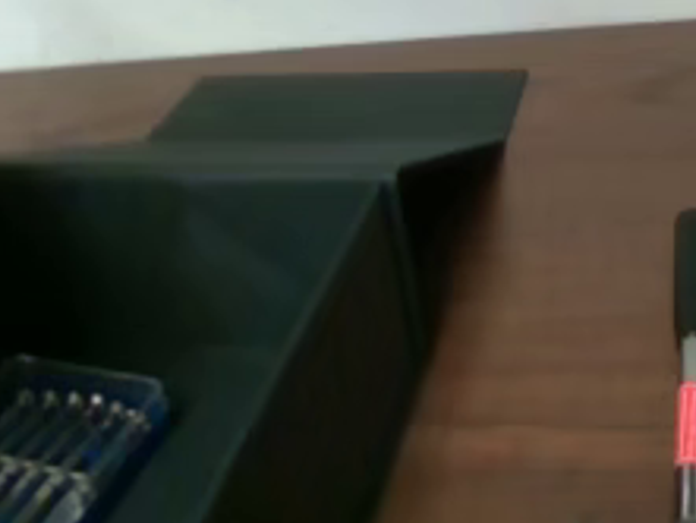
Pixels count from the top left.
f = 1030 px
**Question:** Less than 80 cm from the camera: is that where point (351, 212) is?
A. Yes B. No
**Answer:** A

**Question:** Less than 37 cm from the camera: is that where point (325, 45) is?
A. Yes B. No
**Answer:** B

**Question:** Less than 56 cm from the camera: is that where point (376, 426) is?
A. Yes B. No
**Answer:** A

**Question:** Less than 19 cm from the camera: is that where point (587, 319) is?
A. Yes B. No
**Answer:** B

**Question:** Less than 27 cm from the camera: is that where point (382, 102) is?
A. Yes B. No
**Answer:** B

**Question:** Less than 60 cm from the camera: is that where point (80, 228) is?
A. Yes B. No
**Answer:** A

